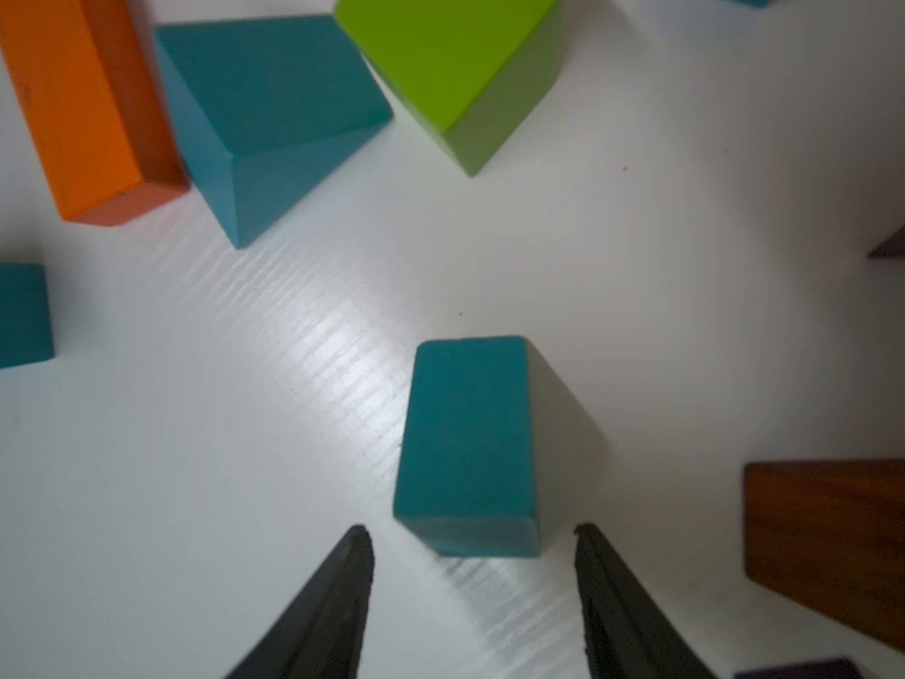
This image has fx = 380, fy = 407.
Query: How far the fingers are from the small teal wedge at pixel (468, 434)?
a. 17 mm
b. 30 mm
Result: b.
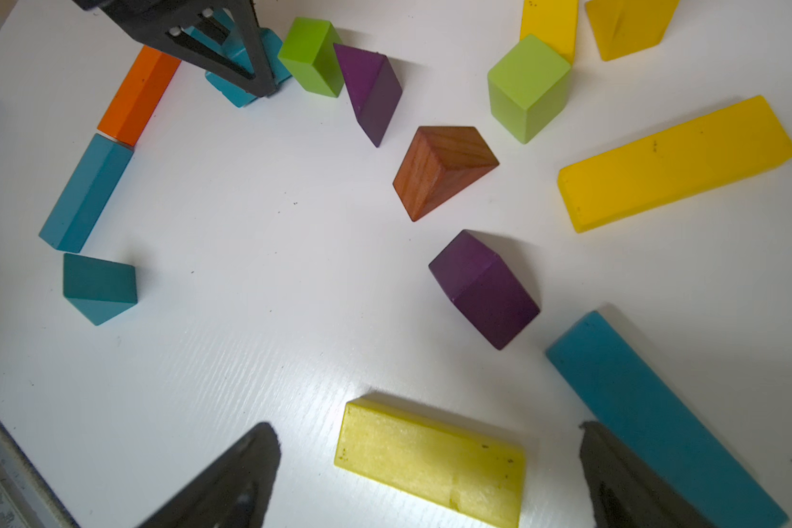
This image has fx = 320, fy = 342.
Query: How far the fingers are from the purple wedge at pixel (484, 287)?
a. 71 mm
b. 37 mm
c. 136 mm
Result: a.
